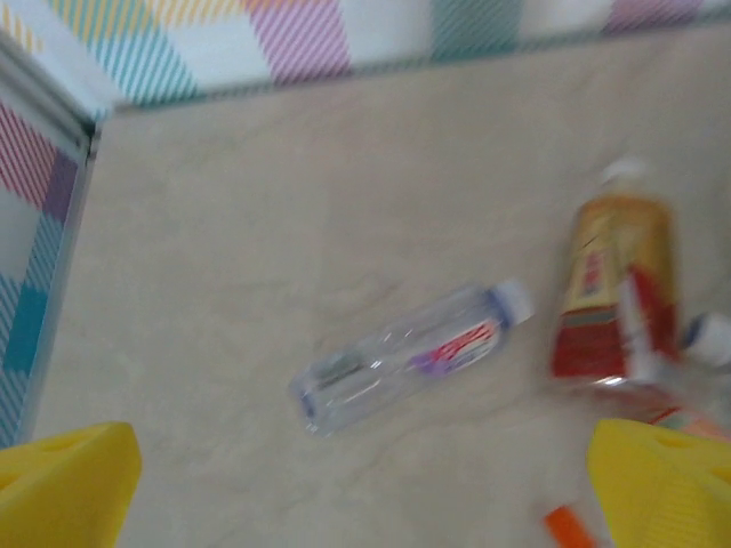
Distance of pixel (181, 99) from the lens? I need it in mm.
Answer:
approximately 514 mm
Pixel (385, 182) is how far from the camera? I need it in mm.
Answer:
approximately 422 mm
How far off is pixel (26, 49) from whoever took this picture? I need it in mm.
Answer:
approximately 452 mm
